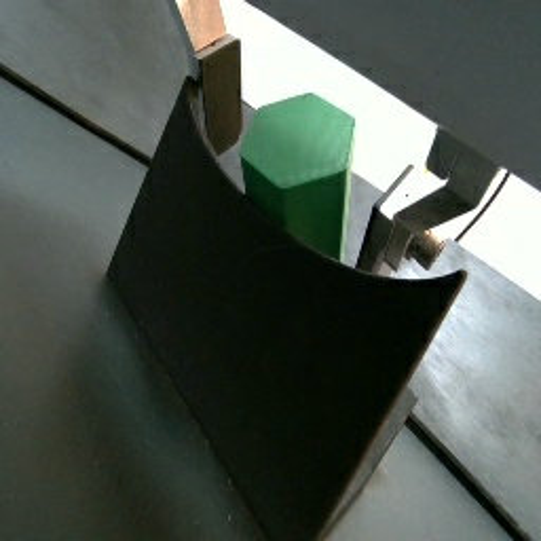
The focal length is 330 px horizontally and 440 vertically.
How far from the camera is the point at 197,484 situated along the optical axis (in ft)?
0.300

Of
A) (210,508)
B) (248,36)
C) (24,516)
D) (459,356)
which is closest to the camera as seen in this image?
(24,516)

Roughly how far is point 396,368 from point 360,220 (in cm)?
35.1

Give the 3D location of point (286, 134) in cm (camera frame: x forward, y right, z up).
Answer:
(11.3, 0.8, 3.5)

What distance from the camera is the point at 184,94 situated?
135mm

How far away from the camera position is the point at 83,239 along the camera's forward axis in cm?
15.9

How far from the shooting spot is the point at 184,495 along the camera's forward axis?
8.6 centimetres

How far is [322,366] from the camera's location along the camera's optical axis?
0.093 meters

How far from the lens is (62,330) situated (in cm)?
10.3

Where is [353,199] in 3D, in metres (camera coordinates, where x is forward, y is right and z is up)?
(0.441, 0.120, 0.073)

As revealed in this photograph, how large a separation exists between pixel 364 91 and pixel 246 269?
56.8 centimetres

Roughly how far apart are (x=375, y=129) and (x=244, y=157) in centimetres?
52.3

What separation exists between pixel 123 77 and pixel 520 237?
52.6 centimetres

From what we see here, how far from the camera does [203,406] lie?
4.43 inches

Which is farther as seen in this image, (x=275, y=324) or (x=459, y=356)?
(x=459, y=356)

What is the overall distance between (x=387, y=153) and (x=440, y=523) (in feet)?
1.540

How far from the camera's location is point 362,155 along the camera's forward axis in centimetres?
57.6

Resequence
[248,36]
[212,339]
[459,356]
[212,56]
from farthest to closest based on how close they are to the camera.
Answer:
[248,36], [459,356], [212,56], [212,339]

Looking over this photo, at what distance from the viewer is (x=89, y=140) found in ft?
1.085

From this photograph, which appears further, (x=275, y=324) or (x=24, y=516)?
(x=275, y=324)

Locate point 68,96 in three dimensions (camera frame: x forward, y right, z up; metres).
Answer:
(0.337, -0.201, 0.136)

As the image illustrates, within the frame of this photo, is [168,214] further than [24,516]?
Yes
